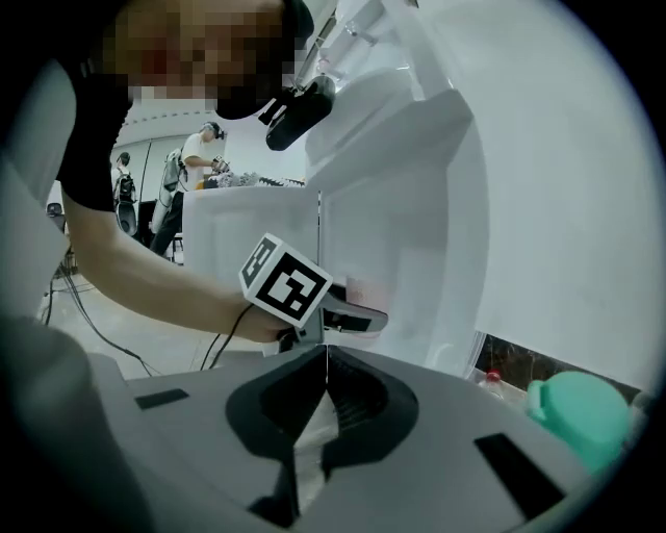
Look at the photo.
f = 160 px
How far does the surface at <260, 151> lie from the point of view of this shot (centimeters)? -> 230.1 centimeters
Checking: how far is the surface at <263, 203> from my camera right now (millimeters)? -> 301 millimeters
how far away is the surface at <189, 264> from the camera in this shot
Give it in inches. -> 11.2 inches
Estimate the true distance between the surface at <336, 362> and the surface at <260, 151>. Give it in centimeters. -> 332.0 centimeters
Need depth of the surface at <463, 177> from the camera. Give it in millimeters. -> 96 millimeters
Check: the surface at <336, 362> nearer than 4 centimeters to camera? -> nope
